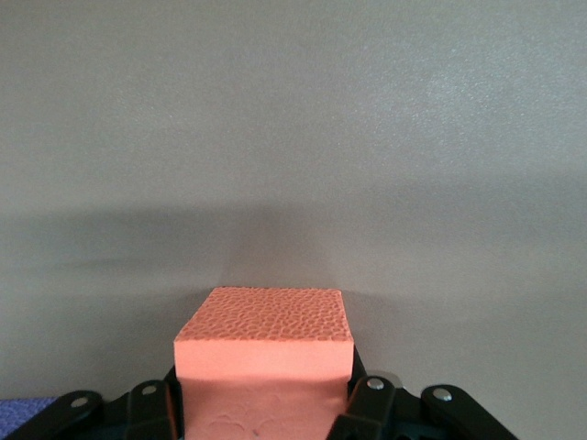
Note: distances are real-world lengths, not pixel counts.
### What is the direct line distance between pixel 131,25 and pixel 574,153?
roughly 205 mm

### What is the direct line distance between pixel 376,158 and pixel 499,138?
roughly 55 mm

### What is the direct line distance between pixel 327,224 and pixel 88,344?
roughly 139 mm

